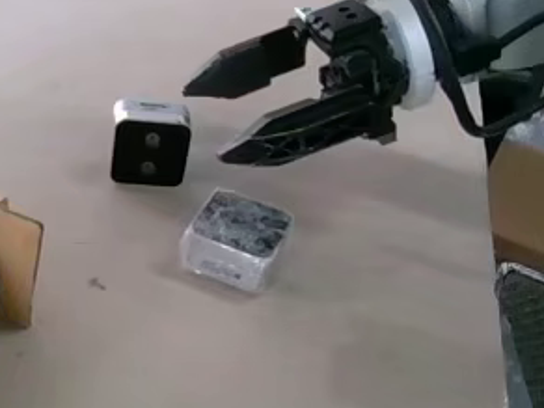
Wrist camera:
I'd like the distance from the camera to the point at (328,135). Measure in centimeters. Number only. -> 37
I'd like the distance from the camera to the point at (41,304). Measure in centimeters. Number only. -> 28
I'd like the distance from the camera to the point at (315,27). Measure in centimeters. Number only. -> 37
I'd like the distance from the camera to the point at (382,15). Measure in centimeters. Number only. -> 37
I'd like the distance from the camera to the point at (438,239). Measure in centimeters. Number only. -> 38
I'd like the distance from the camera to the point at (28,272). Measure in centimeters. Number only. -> 27
